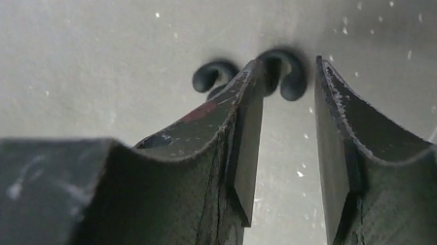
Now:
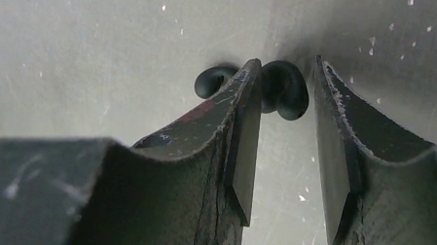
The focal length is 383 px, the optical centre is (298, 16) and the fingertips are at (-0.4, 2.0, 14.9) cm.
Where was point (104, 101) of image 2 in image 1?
[110, 110]
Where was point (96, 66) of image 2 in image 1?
[100, 78]
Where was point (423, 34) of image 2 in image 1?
[387, 9]
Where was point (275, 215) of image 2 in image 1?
[277, 194]
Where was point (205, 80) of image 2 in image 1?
[201, 75]
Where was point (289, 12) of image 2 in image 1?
[270, 3]
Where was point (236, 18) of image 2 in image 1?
[223, 16]
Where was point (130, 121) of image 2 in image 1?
[136, 125]
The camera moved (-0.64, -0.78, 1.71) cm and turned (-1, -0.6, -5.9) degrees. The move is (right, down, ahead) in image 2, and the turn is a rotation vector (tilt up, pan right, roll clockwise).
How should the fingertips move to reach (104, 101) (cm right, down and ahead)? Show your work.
Same point in image 1: (110, 110)
Lens distortion: small
Without the rotation = (110, 110) rotated by (1, 0.6, 5.9) degrees = (107, 83)
Parallax in y = 83 - 101 = -18 px
Pixels from centre = 83 - 16 = 67 px
Depth = (focal length * move down - pixels from centre * move ahead) / parallax = (383 * (-0.78) - 67 * 1.71) / (-18) = (-298.74 - 114.57) / (-18) = -413.31 / (-18) = 23.0 cm
Right of the camera: about -11.8 cm
Down from the camera: about 5.2 cm
Offset = (right, down, depth) - fingertips = (-11.8, 5.2, 23.0) - (-0.4, 2.0, 14.9) = (-11.4, 3.2, 8.1) cm
Would closing now pinch that exact spot? no
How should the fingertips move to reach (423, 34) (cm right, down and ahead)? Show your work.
Same point in image 1: (387, 9)
Lens distortion: small
Without the rotation = (387, 9) rotated by (1, 0.6, 5.9) degrees = (392, 12)
Parallax in x = 392 - 423 = -31 px
Pixels from centre = 392 - 298 = 94 px
Depth = (focal length * move right - pixels from centre * move ahead) / parallax = (383 * (-0.64) - 94 * 1.71) / (-31) = (-245.12 - 160.74) / (-31) = -405.86 / (-31) = 13.1 cm
Right of the camera = (x - centre x) * depth / focal length = (423 - 298) * 13.1 / 383 = 4.3 cm
Down from the camera = (y - centre y) * depth / focal length = (34 - 16) * 13.1 / 383 = 0.6 cm
Offset = (right, down, depth) - fingertips = (4.3, 0.6, 13.1) - (-0.4, 2.0, 14.9) = (4.7, -1.4, -1.8) cm
Would closing now pinch that exact spot? no
